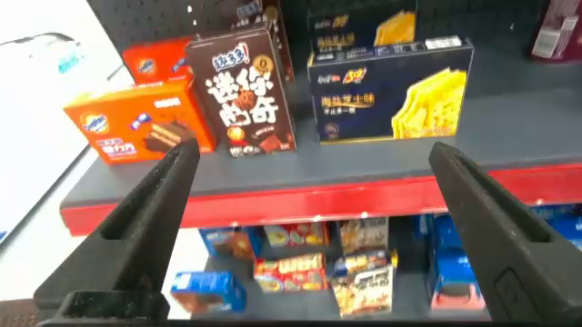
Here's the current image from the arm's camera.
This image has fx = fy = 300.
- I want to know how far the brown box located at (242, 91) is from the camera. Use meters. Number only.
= 0.325
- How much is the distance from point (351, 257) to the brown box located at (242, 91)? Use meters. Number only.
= 0.355
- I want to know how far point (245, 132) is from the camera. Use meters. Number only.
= 0.361
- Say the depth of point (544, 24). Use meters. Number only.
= 0.397
